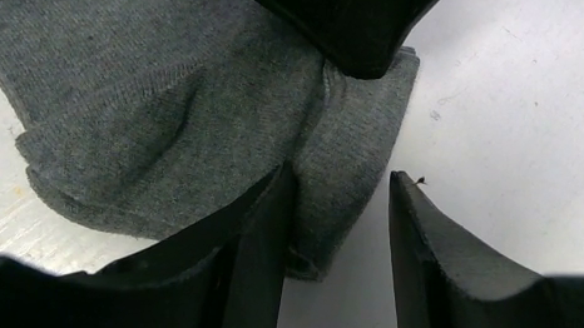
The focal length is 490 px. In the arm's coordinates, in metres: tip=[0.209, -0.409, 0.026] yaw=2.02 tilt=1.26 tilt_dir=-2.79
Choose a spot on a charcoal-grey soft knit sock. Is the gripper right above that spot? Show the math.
Charcoal-grey soft knit sock: pixel (158, 90)
Spot straight below the gripper: (337, 181)
Offset right in the image ≈ -0.056 m
Offset up in the image ≈ 0.025 m
Image right, in the arm's axes = (cos(yaw), sin(yaw)) = (cos(2.02), sin(2.02)) = (-0.434, 0.901)
Image up, in the arm's axes = (-sin(yaw), cos(yaw)) = (-0.901, -0.434)
Move = offset right × image right + offset up × image up = -0.056 × (-0.434, 0.901) + 0.025 × (-0.901, -0.434) = (0.002, -0.061) m
Goal = tip + move = (0.209, -0.409) + (0.002, -0.061) = (0.211, -0.470) m
Length of the move = √(0.002² + (-0.061)²) = 0.061 m
Lined up (within 0.02 m)? 0.061 ≥ 0.02, so no
